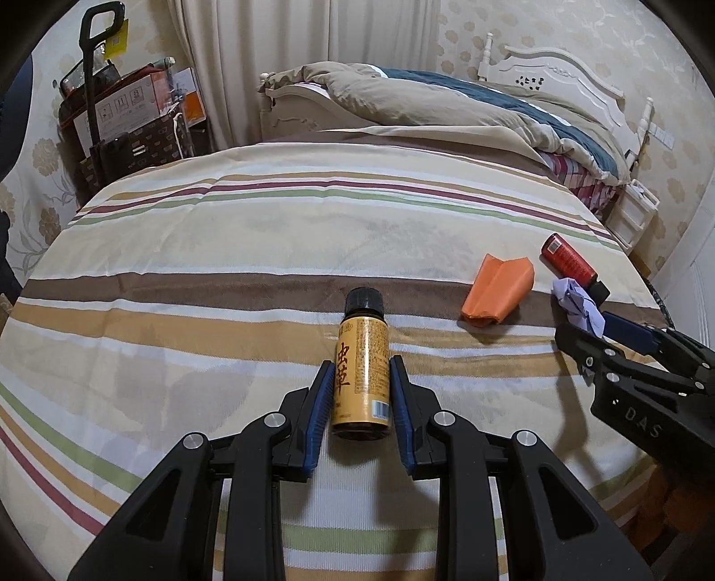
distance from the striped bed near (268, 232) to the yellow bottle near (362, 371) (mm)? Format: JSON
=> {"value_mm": 134}
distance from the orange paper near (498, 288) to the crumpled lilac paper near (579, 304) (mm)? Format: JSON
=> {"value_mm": 63}
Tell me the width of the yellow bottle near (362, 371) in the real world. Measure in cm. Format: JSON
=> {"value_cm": 2.3}
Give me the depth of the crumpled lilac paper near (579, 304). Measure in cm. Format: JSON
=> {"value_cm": 13.5}
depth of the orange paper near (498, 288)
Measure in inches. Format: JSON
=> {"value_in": 5.6}
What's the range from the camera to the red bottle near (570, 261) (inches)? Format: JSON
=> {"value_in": 6.6}
